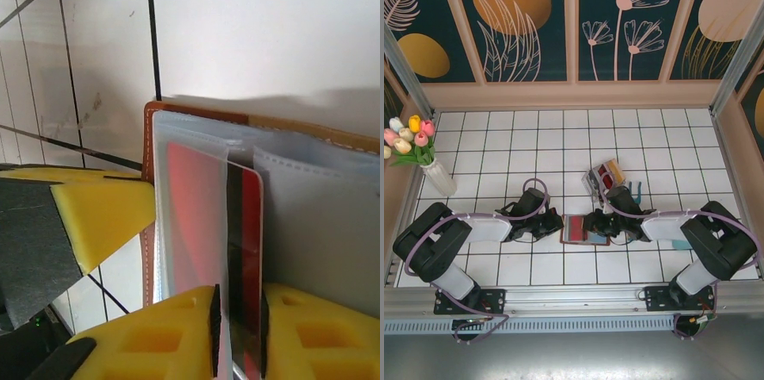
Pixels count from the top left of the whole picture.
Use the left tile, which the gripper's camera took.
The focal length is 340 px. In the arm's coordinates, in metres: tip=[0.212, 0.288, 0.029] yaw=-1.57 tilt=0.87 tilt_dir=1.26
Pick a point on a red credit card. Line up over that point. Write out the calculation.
Red credit card: at (252, 225)
Where the gripper would land: (239, 302)
Gap right in the image ≈ 0.005 m
Gap up in the image ≈ 0.024 m
Image right, in the arm's axes = (cos(yaw), sin(yaw)) = (cos(-1.57), sin(-1.57)) = (0.001, -1.000)
Image up, in the arm's axes = (-sin(yaw), cos(yaw)) = (1.000, 0.001)
Move = gap right × image right + gap up × image up = 0.005 × (0.001, -1.000) + 0.024 × (1.000, 0.001) = (0.024, -0.005) m
Target = tip + move = (0.212, 0.288) + (0.024, -0.005) = (0.236, 0.283) m
Distance to move = √(0.024² + (-0.005)²) = 0.025 m
Already lined up (within 0.02 m)? 0.025 ≥ 0.02, so no
